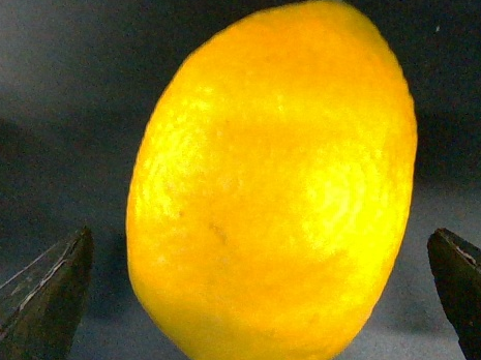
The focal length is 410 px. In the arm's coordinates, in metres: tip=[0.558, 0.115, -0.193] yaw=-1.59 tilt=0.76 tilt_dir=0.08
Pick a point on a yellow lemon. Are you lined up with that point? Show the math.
Yellow lemon: at (270, 191)
Going straight down, the gripper lands at: (255, 243)
Offset right in the picture: about 0.003 m
Offset up in the picture: about 0.008 m
Picture right, in the arm's axes = (cos(yaw), sin(yaw)) = (cos(-1.59), sin(-1.59)) = (-0.019, -1.000)
Picture up, in the arm's axes = (-sin(yaw), cos(yaw)) = (1.000, -0.019)
Move = offset right * picture right + offset up * picture up = 0.003 * (-0.019, -1.000) + 0.008 * (1.000, -0.019) = (0.008, -0.003) m
Goal = tip + move = (0.558, 0.115) + (0.008, -0.003) = (0.566, 0.112) m
Length of the move = sqrt(0.008^2 + (-0.003)^2) = 0.009 m
Lined up (within 0.02 m)? 0.009 < 0.02, so yes
